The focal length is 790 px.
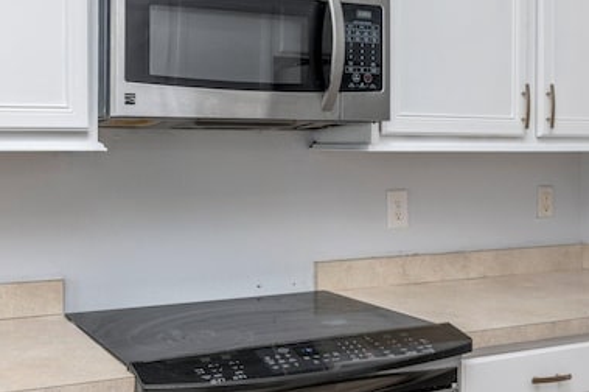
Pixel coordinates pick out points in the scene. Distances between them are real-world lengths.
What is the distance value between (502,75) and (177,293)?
1.06 metres

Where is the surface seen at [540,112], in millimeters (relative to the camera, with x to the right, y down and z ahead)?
(687, -234, 2289)

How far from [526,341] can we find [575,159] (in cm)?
113

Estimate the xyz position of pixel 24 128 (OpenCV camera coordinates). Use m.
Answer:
(-0.55, -0.14, 1.57)

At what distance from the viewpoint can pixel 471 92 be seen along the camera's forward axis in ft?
7.13

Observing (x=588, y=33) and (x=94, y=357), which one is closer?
(x=94, y=357)

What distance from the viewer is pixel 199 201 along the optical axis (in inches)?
82.5

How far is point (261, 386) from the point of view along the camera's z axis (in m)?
1.47

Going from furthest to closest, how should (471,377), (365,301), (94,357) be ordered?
(365,301)
(471,377)
(94,357)

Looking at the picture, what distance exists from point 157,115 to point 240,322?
0.53m

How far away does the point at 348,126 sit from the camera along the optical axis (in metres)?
2.08

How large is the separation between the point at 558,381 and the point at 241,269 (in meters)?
0.84

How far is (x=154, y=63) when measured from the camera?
1.64 metres

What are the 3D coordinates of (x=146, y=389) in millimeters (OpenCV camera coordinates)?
(-260, 340, 1387)

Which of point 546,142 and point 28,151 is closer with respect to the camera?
point 28,151

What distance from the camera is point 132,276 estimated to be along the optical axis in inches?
79.1

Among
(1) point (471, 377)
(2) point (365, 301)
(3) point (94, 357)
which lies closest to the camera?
(3) point (94, 357)

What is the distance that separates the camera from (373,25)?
75.2 inches

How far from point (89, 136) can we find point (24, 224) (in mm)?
366

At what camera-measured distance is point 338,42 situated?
178cm

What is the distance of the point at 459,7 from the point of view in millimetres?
2142

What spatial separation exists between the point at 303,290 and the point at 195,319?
0.47 metres
